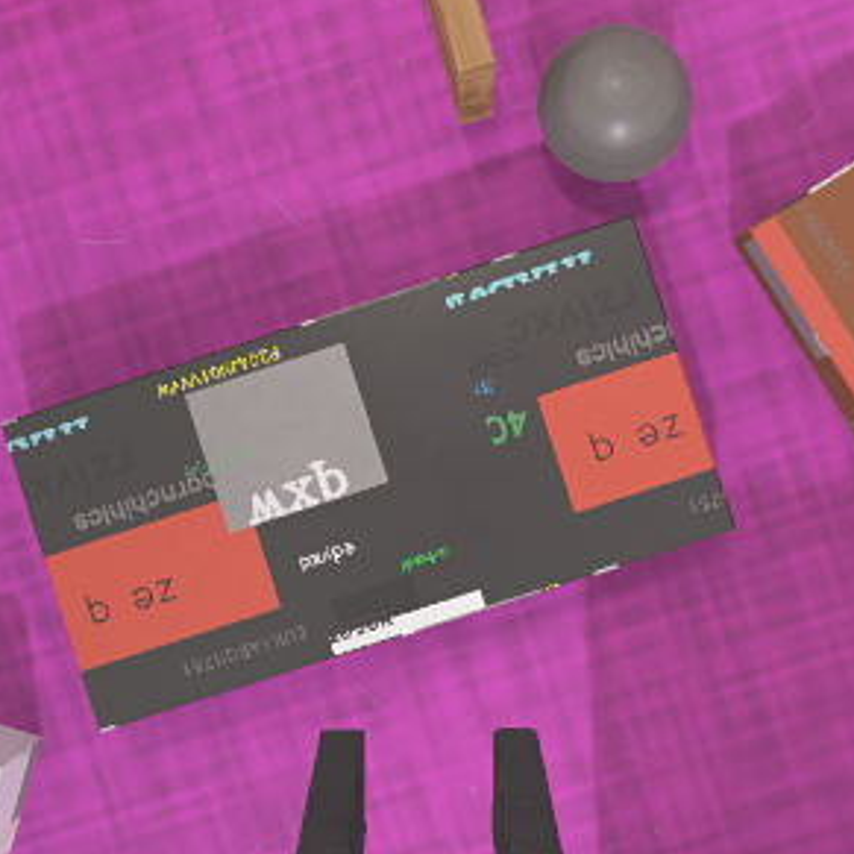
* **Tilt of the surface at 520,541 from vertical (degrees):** 90
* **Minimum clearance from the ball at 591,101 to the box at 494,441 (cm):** 0.9
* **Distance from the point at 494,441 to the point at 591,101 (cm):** 8.8
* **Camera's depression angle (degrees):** 88
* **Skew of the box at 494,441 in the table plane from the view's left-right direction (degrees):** 18
